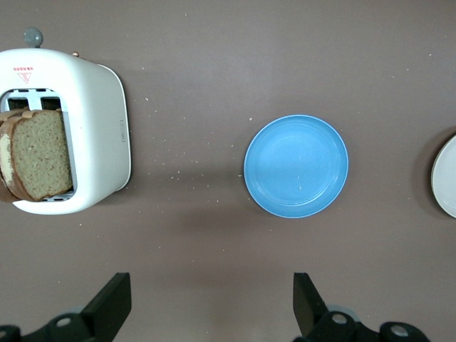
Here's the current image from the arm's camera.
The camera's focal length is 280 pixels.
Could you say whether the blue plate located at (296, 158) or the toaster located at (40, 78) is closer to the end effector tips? The toaster
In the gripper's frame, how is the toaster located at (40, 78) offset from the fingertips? Left by 23.1 cm, up by 16.6 cm, forward by 19.7 cm
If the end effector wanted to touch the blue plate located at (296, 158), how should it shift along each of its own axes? Right by 13.7 cm, up by 6.0 cm, forward by 37.6 cm
